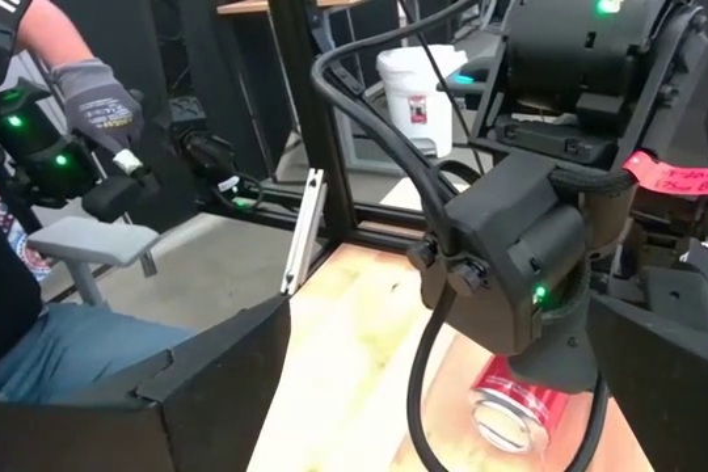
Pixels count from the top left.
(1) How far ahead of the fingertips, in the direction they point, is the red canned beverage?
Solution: 12.4 cm.
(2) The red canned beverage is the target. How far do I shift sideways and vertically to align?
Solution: 6.4 cm to the right, then 14.4 cm down.
